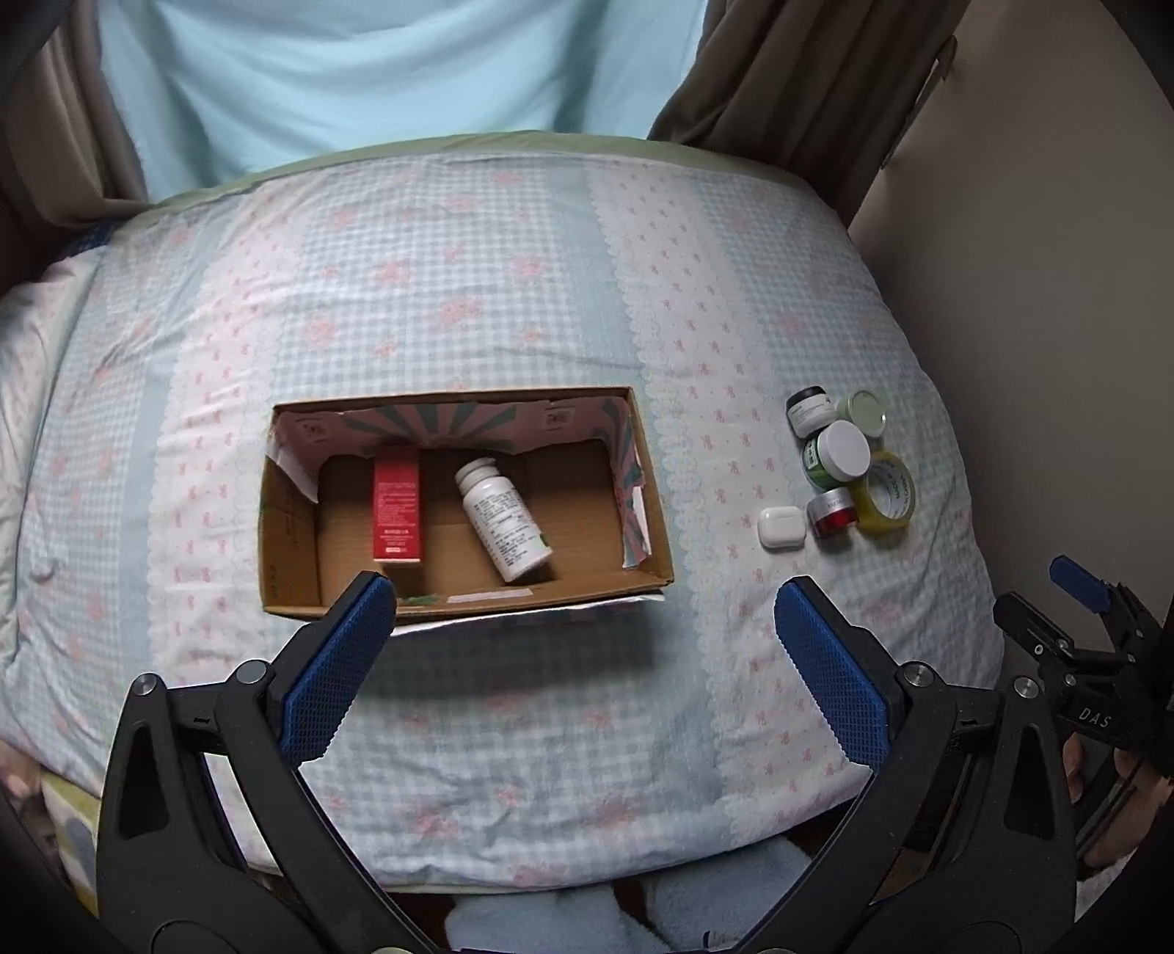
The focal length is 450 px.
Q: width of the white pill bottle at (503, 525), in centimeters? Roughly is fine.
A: about 5 cm
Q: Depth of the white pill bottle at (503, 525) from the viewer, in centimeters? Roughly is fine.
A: about 37 cm
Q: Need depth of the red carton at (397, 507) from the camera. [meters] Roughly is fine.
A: about 0.36 m
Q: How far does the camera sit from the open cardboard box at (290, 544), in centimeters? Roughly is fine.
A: about 32 cm
